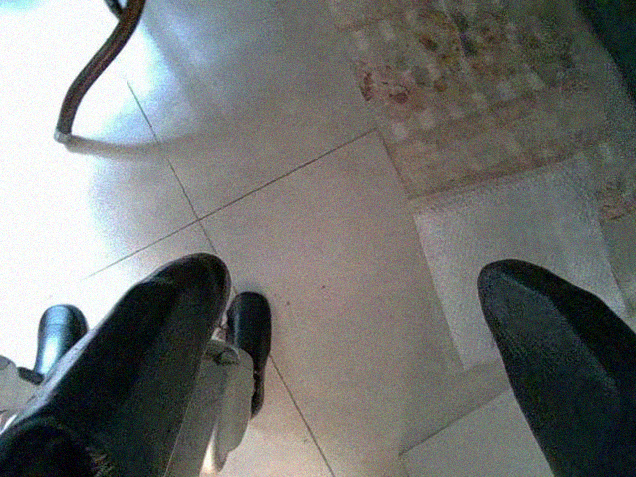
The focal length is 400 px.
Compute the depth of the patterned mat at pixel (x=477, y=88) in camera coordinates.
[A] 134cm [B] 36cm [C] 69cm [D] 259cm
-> C
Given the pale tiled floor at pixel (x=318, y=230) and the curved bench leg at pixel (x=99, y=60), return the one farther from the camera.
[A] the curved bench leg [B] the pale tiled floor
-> B
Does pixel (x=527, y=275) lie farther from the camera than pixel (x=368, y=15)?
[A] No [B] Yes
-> A
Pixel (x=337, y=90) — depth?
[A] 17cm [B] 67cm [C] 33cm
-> B
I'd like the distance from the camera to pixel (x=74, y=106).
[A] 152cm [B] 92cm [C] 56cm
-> C
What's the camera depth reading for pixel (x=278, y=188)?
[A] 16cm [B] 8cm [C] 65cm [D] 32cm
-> C
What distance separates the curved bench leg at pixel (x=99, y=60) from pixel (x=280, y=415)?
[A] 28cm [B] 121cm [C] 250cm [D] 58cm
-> D
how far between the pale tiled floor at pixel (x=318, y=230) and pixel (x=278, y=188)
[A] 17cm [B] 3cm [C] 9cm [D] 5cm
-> C
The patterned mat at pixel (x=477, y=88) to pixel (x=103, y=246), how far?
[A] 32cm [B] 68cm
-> B
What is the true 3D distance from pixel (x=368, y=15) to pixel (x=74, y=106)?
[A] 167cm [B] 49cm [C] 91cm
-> B
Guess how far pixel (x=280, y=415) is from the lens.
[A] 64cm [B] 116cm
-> A
